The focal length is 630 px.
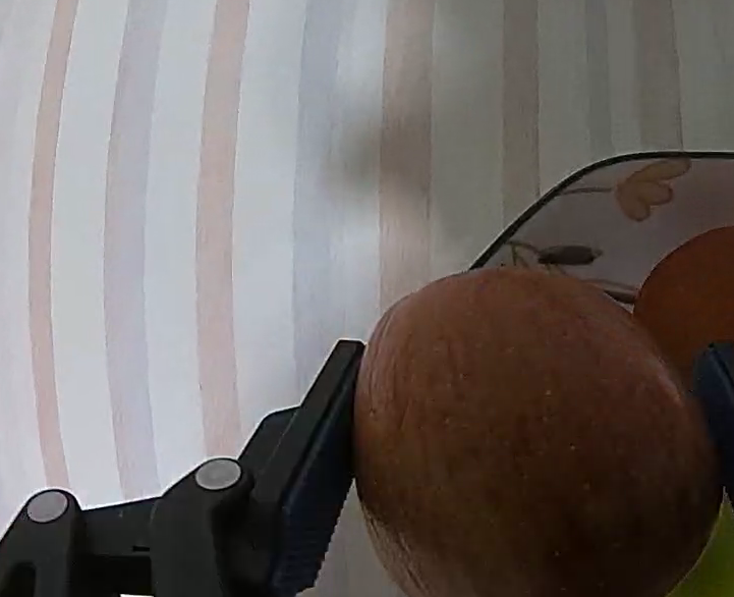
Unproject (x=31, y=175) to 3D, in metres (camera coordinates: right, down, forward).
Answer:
(-0.135, -0.040, 0.217)

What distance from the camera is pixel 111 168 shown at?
20.9 centimetres

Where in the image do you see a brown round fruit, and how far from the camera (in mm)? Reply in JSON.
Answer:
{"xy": [529, 463], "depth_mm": 81}

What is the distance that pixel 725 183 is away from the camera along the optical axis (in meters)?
0.15

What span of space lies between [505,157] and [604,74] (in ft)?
0.14

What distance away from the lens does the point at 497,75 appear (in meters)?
0.18

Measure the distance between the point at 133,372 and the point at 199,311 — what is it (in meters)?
0.04

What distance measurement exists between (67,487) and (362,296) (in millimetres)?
147

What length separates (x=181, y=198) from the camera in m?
0.20

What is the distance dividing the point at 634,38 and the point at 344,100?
0.316 feet

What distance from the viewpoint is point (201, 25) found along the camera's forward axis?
0.657ft

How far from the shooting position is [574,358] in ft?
0.29

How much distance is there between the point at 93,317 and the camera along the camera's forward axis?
0.21 metres

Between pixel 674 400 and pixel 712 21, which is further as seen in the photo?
pixel 712 21

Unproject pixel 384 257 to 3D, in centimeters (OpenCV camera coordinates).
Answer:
(0.5, -1.3, 19.2)

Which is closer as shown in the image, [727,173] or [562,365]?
[562,365]

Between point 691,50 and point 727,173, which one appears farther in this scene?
point 691,50

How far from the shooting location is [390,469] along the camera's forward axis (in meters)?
0.09
